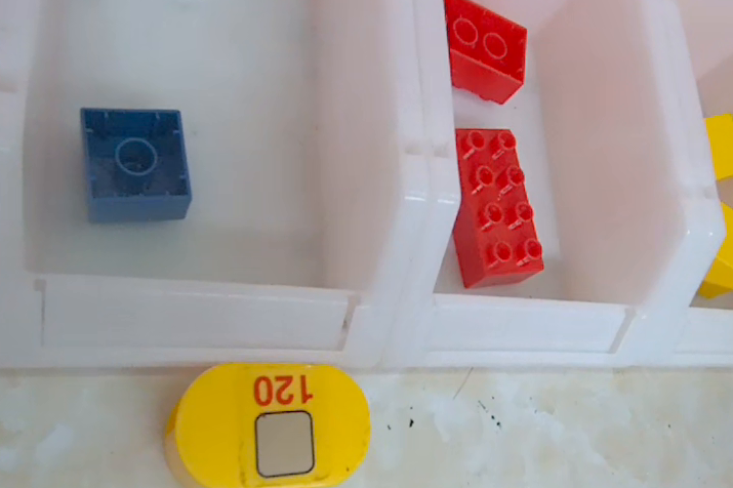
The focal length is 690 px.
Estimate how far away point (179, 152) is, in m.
0.243
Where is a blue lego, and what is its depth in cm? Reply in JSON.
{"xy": [133, 143], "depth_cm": 23.7}
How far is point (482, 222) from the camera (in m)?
0.295
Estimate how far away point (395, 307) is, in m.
0.235
